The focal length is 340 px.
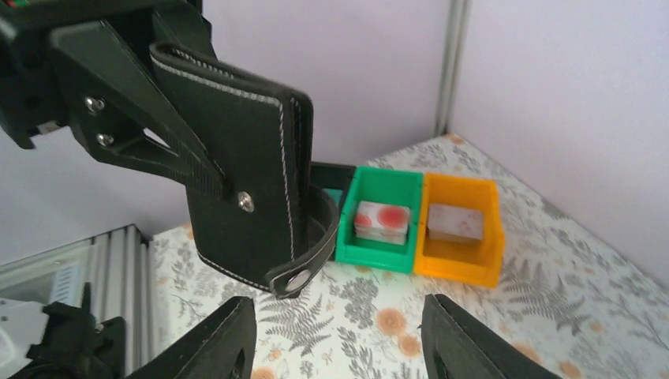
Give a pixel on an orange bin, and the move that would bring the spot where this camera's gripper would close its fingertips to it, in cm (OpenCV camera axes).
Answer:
(456, 270), offset (17.5, 8.1, 40.2)

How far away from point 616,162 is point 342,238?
428 millimetres

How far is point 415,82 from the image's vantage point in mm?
742

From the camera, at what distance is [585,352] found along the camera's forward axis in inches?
17.19

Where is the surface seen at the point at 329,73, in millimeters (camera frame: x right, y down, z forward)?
(-13, -228, 647)

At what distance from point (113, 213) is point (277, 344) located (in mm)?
418

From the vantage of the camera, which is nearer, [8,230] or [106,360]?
[106,360]

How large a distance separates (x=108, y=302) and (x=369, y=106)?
60.2 cm

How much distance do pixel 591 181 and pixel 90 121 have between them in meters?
0.66

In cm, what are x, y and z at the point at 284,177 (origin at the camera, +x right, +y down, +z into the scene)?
(-1.8, -0.5, 11.7)

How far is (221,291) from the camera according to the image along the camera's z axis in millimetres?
546

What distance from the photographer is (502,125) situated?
0.68 meters

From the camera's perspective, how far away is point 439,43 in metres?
0.71

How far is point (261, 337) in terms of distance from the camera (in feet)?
1.59

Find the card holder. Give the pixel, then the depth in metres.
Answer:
[244,197], 0.135 metres

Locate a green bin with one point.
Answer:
(379, 256)

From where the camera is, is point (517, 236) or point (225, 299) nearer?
point (225, 299)

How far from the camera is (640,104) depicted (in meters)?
0.45

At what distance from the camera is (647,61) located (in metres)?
0.42

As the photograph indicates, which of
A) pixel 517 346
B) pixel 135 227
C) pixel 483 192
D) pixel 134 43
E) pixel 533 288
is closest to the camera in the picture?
pixel 134 43
